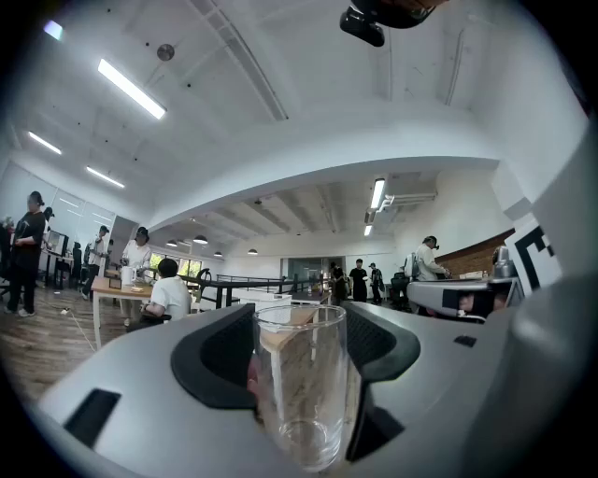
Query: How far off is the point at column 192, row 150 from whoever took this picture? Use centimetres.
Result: about 255.7 cm
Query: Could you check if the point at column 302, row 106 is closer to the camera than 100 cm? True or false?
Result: false
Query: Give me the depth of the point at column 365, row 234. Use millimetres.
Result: about 5698 mm
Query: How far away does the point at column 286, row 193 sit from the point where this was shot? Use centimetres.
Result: about 445.6 cm
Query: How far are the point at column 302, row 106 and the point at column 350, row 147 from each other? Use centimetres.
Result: about 125.0 cm
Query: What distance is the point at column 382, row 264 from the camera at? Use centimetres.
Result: about 597.5 cm
